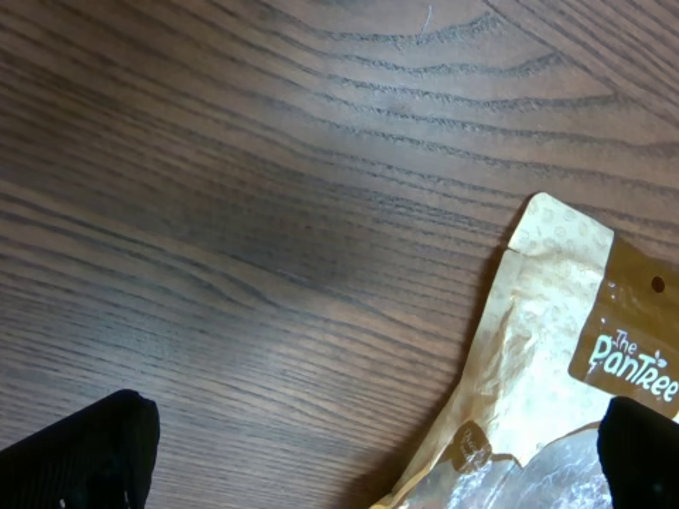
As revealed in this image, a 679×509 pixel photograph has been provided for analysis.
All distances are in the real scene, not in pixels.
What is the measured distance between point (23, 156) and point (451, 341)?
0.180 metres

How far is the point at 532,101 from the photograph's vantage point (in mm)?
175

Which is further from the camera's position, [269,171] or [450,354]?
[450,354]

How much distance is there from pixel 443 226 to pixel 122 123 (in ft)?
0.407

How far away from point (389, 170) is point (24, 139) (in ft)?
0.409

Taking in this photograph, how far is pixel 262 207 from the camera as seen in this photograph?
0.176 metres

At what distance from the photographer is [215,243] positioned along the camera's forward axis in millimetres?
178

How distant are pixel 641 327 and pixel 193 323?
7.54 inches

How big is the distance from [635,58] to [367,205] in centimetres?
12.3

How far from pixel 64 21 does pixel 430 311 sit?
16.8 cm

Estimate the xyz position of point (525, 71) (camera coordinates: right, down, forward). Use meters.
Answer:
(0.071, -0.070, 0.171)

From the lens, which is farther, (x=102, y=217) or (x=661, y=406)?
(x=661, y=406)

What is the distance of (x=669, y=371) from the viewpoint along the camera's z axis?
0.196 meters

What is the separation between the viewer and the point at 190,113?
161mm

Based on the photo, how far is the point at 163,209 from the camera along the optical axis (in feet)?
0.563

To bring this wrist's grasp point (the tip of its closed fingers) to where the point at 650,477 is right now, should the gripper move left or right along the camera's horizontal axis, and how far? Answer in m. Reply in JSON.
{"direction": "right", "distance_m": 0.048}

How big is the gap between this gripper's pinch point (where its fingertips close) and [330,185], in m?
0.102

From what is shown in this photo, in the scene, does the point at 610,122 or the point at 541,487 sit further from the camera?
the point at 541,487

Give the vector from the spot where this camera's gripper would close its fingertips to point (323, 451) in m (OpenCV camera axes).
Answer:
(-0.013, 0.061, 0.126)

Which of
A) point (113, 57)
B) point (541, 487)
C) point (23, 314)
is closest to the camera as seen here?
point (113, 57)

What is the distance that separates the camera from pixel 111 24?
14.9 centimetres

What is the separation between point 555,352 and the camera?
18.5 centimetres

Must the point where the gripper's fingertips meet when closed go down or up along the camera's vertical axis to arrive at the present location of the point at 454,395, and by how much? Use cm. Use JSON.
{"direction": "down", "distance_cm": 3.4}

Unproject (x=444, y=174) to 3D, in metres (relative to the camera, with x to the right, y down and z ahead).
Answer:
(0.042, -0.032, 0.181)

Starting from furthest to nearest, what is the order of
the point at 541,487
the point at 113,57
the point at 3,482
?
the point at 541,487 → the point at 113,57 → the point at 3,482

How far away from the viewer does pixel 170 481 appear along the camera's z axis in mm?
214

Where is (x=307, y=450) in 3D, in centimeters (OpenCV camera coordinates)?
(-1.5, 9.3, 21.9)
